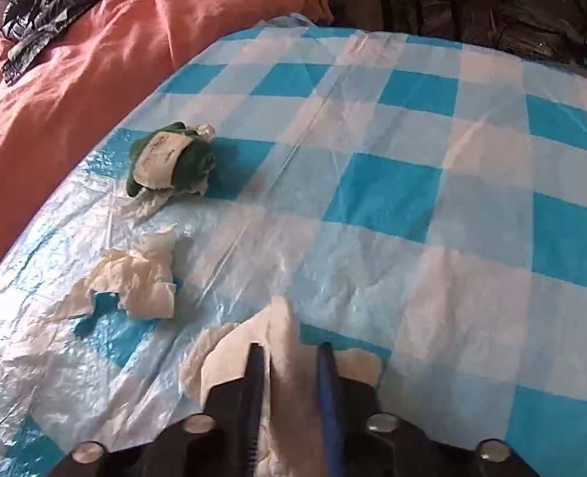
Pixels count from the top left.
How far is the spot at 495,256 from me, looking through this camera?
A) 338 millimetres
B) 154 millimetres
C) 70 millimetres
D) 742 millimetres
B
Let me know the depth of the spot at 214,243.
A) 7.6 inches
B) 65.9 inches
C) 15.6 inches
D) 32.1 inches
A
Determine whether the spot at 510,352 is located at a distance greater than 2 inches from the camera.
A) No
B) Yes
B
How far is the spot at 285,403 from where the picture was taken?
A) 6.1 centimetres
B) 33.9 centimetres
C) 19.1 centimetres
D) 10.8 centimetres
D
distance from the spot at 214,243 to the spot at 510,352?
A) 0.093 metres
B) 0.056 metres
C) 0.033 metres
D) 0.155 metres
D
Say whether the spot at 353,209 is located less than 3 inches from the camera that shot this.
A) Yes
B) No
B
